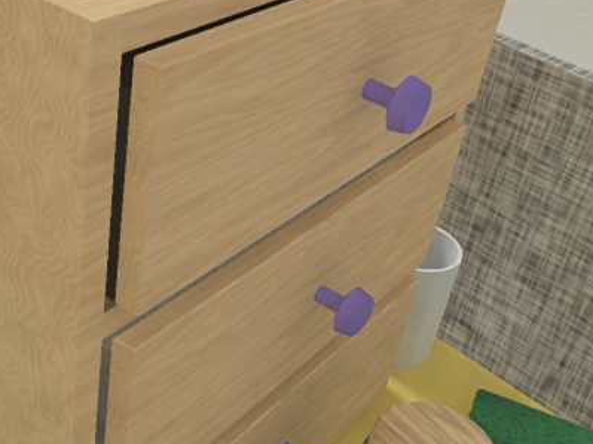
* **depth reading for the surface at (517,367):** 86 cm
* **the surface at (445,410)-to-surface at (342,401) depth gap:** 12 cm
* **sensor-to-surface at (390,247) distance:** 58 cm
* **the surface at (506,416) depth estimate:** 70 cm
